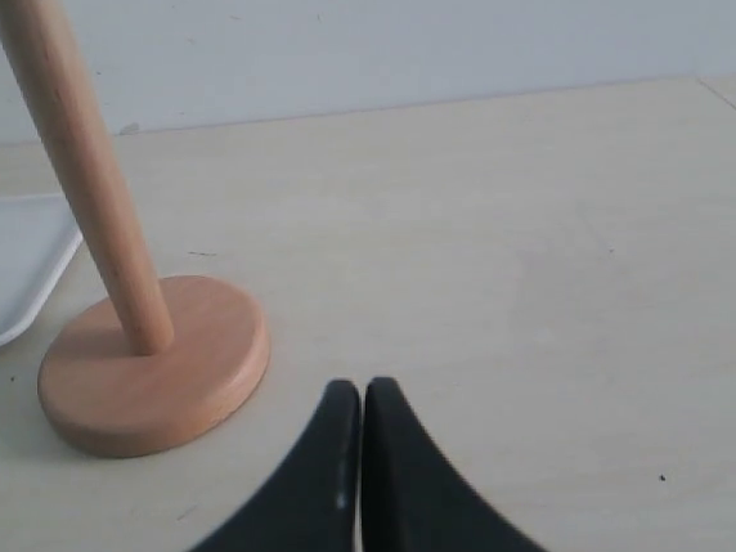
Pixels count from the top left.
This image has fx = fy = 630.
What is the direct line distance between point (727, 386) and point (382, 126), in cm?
39.8 cm
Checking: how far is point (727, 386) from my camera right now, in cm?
33.5 cm
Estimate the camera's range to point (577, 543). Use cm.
27.5 cm
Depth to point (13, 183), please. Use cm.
60.1 cm
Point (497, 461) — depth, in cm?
31.1 cm
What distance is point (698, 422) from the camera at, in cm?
31.9 cm
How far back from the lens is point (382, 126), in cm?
62.8 cm
